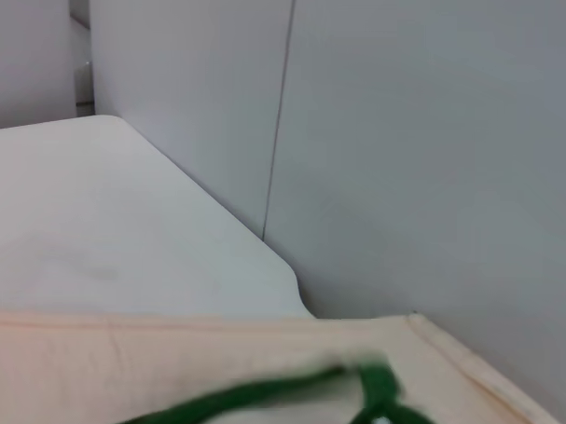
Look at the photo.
[request] Please give distance of the wall located at <431, 158> from the surface at <389, 279>.
[reply] 4.1 inches.
[request] Could you estimate how far the surface at <389, 279> is from the camera?
[reply] 16.8 inches.
[request] Where along the depth axis is the wall located at <431, 158>, counting from the camera?
[reply] 14.6 inches.
[request] How much distance separates the camera from the surface at <100, 71>?
[reply] 31.1 inches.
[request] Depth reading at the surface at <341, 29>?
[reply] 16.2 inches.
[request] Pick the nearer of the surface at <18, 268> and the surface at <456, 337>.
[reply] The surface at <456, 337>.
[request] Depth to the surface at <412, 258>, please.
[reply] 15.9 inches.
[request] Give me the depth of the surface at <409, 12>.
[reply] 14.2 inches.
